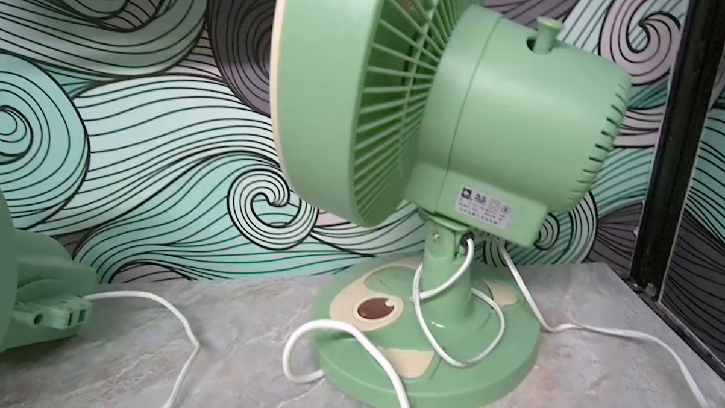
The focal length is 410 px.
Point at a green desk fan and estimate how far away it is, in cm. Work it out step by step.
Location: (436, 106)
Endpoints: (280, 161), (602, 161)
Span in pixels = 602 - 280 = 322 px
Actual span ≈ 19.4 cm
Depth = focal length · actual span / span in pixels = 410 · 19.4 / 322 = 24.7 cm
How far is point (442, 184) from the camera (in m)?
0.293
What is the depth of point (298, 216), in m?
0.500
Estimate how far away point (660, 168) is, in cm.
48.4
